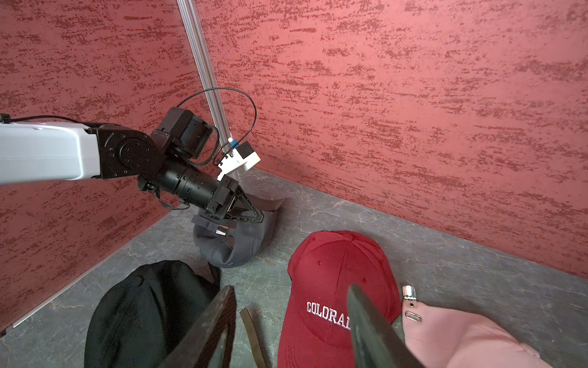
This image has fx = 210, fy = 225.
In which direction and by how much should the end effector translate sideways to align with the red cap in m?
Answer: right: 0.069 meters
Is the gripper going to be short of the red cap even after moving 0.41 meters in the direction it points? Write 1 for yes and 0 for no.
Answer: 0
